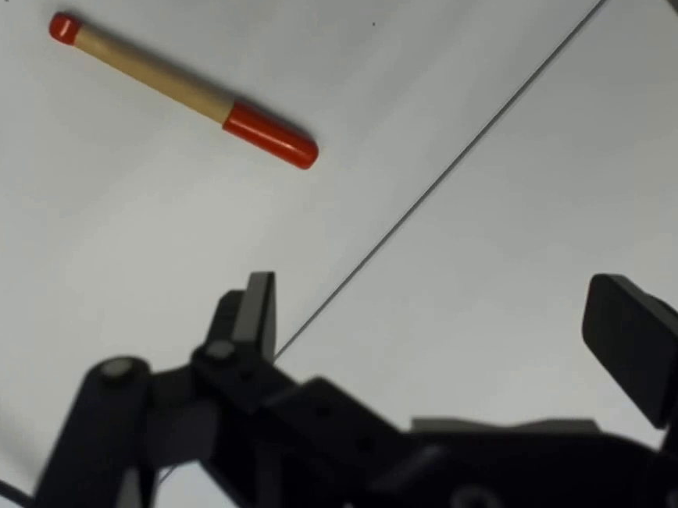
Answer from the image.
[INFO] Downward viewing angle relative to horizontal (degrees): 62
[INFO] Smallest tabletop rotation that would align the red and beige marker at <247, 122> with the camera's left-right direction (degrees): 30
